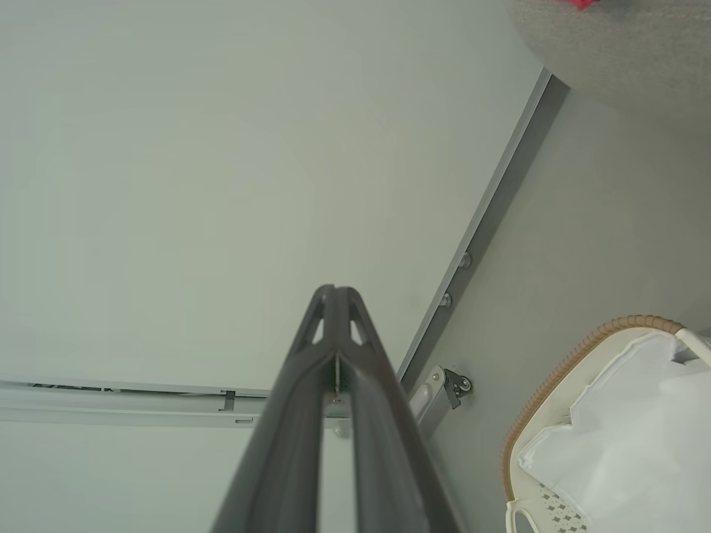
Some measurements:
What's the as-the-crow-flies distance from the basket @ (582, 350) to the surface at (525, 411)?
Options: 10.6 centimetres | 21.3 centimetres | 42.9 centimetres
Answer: 10.6 centimetres
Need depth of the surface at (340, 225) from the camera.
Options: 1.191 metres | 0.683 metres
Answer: 0.683 metres
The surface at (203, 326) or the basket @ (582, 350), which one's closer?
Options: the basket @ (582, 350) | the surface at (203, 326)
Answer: the basket @ (582, 350)
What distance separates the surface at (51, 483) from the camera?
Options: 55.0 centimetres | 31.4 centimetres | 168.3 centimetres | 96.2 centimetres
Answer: 55.0 centimetres
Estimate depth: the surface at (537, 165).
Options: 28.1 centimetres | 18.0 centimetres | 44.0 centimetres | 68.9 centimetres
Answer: 68.9 centimetres
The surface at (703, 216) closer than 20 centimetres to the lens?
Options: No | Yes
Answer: No
